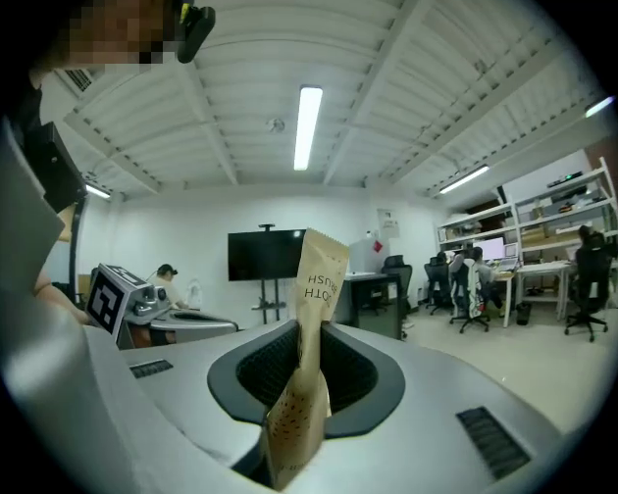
Tell which is farther away: the point at x=384, y=216 or the point at x=275, y=154.
It's the point at x=384, y=216.
Could you estimate how far the point at x=252, y=304 is from the camera?
Depth: 10.4 feet.
What's the camera's distance to the point at x=430, y=179?
Roughly 13.5 feet.
Give me the depth of the point at x=260, y=159.
That's 10.1 feet.
In this picture, how far from the camera is the point at x=346, y=236?
13.0 feet, roughly.
